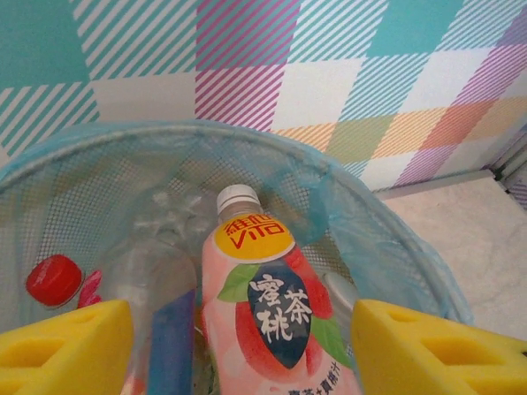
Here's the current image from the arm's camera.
the pink bottle at (263,283) side relative to gripper (left/right) = Right.
lateral gap from the gripper to the red cap at (52,279) = Left: 113 millimetres.
end effector to the red cap at (52,279) axial = 94 millimetres.
remaining TCP advance to the pink bottle at (263,283) = 61 millimetres.
